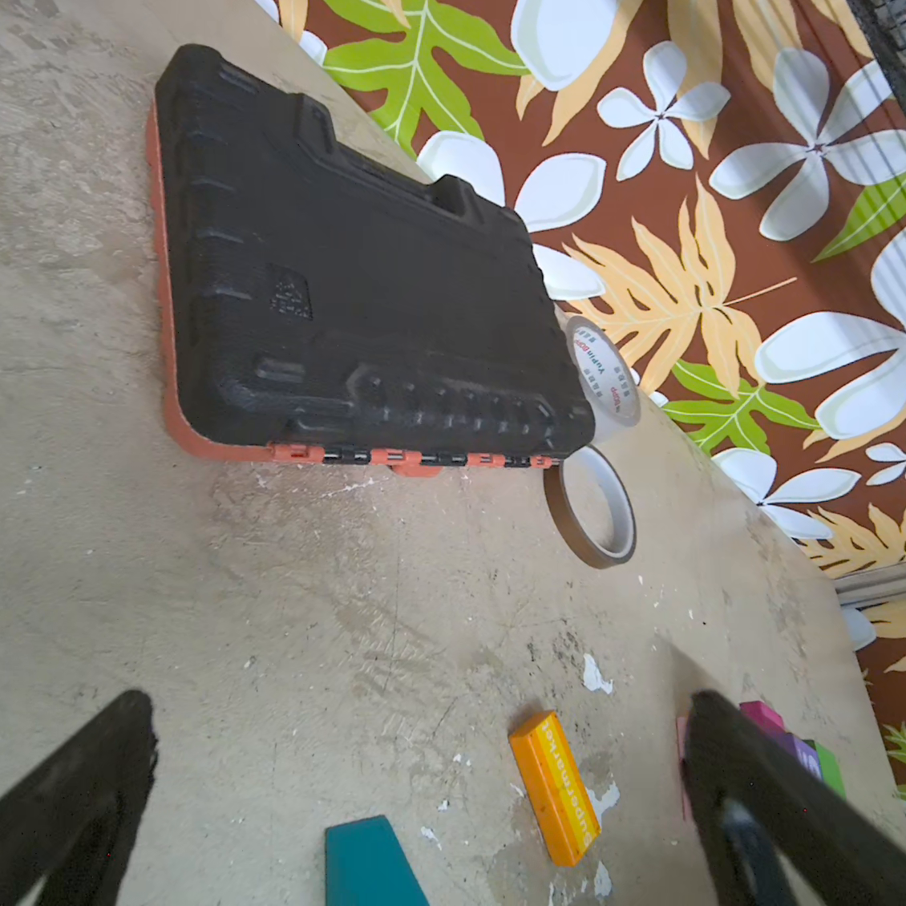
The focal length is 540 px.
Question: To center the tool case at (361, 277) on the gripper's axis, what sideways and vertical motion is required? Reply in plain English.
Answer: Go 2.6 cm left and 2.6 cm up.

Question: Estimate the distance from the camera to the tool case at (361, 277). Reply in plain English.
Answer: Estimated at 26.7 cm.

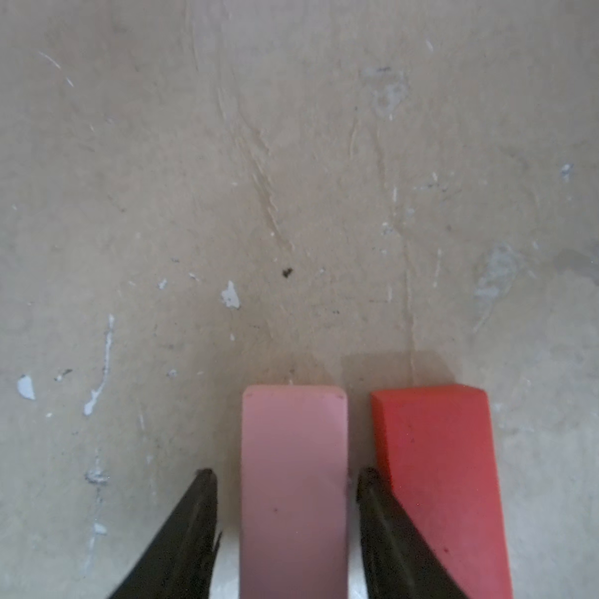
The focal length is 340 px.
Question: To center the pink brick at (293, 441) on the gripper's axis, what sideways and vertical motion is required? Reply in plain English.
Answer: Go 0.3 cm right and 1.8 cm up.

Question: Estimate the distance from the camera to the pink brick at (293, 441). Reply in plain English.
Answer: Estimated at 8.6 cm.

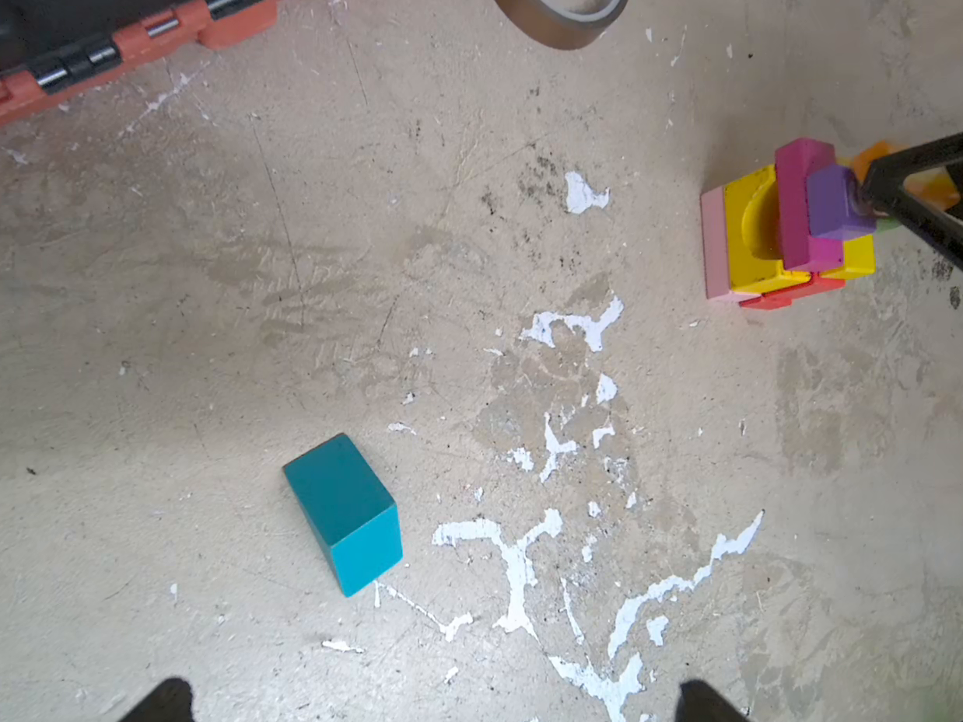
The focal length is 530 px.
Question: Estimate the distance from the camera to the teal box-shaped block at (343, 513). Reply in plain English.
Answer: Estimated at 19.8 cm.

